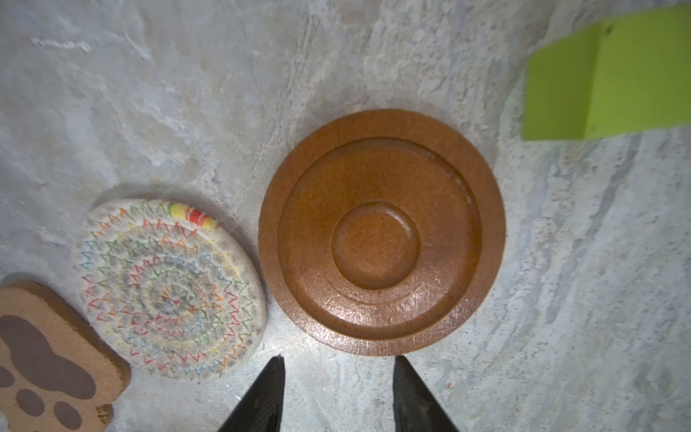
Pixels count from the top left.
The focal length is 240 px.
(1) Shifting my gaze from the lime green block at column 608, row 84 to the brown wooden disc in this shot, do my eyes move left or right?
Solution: left
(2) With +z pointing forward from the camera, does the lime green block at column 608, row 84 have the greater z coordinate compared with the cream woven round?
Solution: no
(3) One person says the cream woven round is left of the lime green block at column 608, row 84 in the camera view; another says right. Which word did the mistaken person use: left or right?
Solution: right
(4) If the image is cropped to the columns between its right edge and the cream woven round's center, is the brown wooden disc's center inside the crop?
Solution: yes
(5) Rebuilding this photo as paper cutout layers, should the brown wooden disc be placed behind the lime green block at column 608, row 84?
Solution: yes
